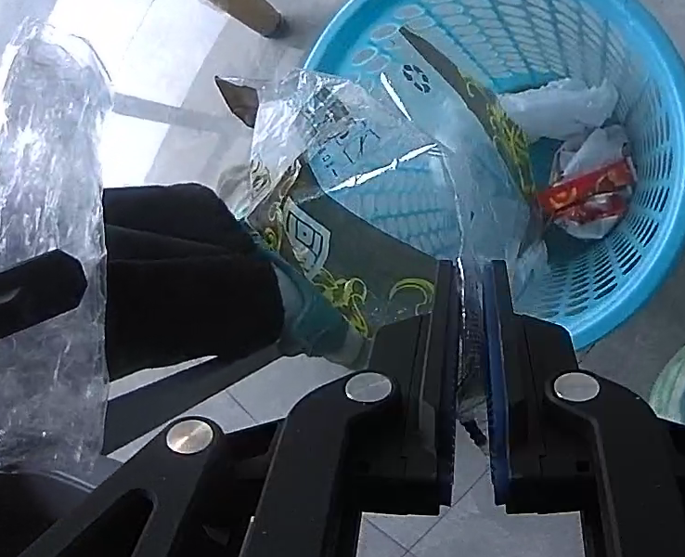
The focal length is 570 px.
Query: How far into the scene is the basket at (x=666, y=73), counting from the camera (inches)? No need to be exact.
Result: Maybe 11 in.
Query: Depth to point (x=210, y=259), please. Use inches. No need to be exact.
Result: I'd estimate 19 in.
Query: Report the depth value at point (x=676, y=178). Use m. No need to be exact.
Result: It's about 0.28 m away.
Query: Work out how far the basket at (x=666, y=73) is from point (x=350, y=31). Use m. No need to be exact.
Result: roughly 0.21 m
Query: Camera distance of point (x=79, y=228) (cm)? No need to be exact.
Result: 17 cm.
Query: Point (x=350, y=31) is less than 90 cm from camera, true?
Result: Yes
